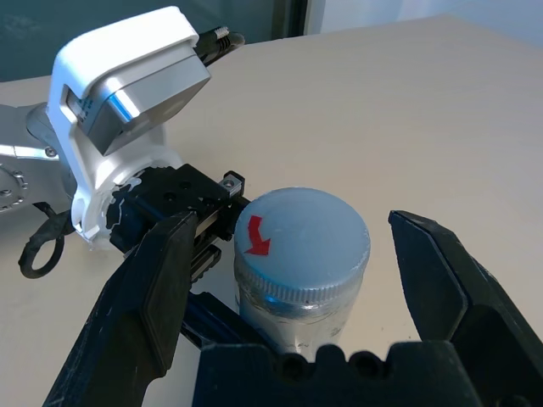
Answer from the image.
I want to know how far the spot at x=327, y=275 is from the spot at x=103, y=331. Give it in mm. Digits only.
72
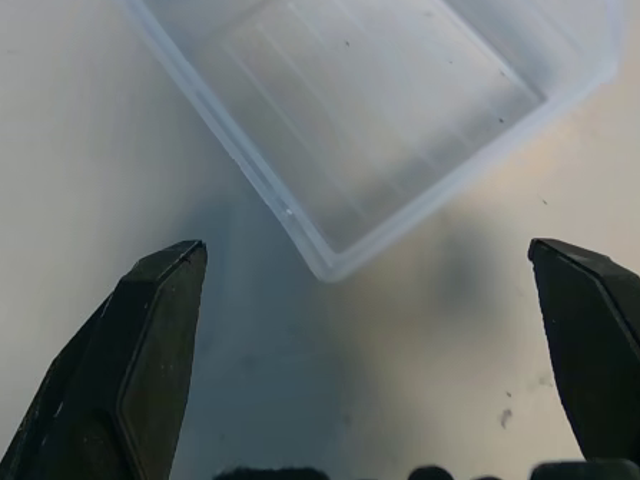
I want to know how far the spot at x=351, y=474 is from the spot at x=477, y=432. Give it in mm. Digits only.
32
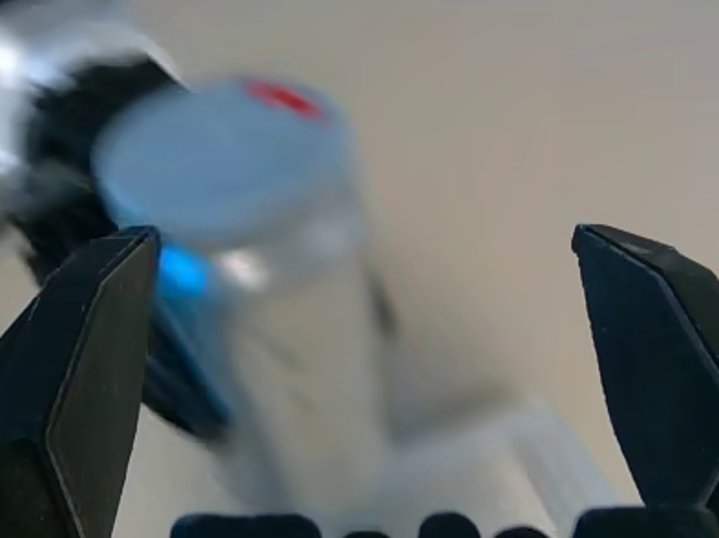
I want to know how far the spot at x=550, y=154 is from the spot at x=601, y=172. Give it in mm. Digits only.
29
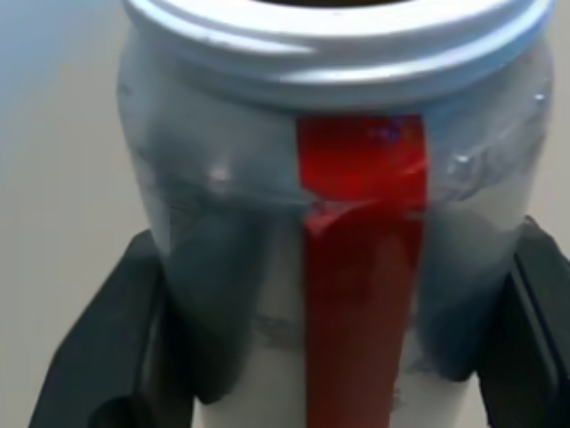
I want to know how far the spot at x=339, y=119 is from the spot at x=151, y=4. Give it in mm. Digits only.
20
